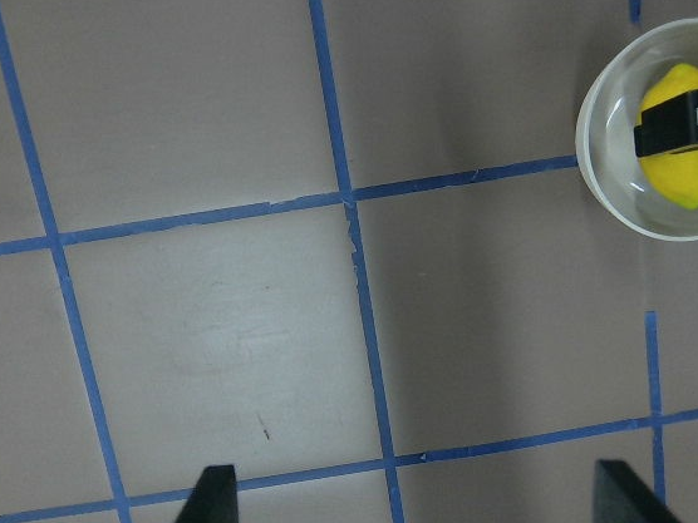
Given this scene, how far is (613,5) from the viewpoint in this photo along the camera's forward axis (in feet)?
1.448

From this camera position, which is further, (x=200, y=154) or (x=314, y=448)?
(x=314, y=448)

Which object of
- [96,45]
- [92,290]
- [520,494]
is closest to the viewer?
[96,45]

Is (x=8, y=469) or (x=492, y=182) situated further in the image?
(x=8, y=469)

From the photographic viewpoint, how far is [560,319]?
48.8 centimetres

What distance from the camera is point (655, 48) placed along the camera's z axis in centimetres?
42.3

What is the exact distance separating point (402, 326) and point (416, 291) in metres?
0.032

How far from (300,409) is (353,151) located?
0.223 meters

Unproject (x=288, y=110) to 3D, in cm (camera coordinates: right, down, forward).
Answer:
(-4.7, -11.7, 45.4)

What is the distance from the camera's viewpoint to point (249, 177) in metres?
0.464

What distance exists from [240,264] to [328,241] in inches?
2.91

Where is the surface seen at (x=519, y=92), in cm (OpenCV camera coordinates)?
(13.3, -13.3, 45.3)

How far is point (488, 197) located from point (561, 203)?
0.060 m

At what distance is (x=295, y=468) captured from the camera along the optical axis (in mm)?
512

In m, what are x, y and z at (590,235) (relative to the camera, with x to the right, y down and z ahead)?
(0.199, -0.022, 0.475)

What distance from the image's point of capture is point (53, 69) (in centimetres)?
44.7

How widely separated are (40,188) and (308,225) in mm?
211

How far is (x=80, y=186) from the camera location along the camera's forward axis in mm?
464

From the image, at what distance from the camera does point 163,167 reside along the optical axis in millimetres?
462

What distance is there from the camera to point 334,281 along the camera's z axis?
0.480m

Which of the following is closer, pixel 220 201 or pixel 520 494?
pixel 220 201

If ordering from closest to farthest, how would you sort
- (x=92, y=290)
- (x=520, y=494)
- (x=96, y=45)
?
(x=96, y=45) → (x=92, y=290) → (x=520, y=494)

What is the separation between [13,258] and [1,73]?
14.3 centimetres
